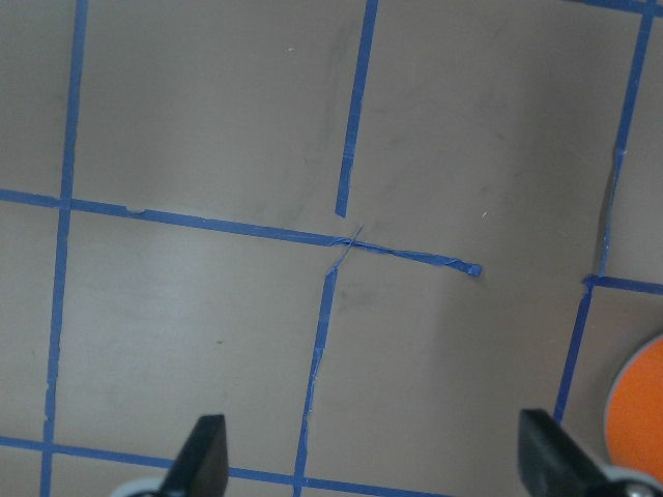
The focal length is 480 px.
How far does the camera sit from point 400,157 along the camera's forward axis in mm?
427

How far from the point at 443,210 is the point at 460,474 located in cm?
25.8

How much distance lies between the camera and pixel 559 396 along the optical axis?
1.501 ft

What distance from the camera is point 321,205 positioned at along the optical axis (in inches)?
16.98

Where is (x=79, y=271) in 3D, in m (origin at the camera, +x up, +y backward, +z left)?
(-0.020, -0.437, 0.231)

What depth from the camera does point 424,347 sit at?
0.450 meters

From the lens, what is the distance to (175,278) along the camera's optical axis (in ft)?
1.439

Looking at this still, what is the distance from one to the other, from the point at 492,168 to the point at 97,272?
1.209 feet

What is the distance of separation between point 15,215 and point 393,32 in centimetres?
37.2

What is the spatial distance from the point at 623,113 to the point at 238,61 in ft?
1.115

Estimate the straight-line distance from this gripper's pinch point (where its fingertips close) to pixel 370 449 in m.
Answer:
0.332

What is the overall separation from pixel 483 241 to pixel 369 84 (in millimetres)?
173

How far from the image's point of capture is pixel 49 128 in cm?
42.0

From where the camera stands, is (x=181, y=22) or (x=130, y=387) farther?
(x=130, y=387)

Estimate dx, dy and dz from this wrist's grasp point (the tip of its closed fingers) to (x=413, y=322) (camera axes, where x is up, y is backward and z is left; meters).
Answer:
(-0.009, -0.286, -0.063)

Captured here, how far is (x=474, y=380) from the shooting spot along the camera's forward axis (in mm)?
454

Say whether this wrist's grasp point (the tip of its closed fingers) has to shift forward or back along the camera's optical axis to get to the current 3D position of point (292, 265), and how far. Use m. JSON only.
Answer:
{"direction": "forward", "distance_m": 0.278}

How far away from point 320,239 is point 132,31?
241 mm

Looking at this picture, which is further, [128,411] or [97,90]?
[128,411]

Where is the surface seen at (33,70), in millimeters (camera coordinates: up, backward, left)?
(155, -413, 258)

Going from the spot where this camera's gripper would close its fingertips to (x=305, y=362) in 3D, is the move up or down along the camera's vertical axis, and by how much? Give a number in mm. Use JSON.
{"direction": "down", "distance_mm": 48}

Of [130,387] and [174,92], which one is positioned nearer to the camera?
[174,92]

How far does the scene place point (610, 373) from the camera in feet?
1.492

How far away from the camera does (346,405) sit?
1.498 ft

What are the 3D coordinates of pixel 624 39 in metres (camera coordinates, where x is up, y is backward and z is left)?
(0.183, -0.415, -0.253)
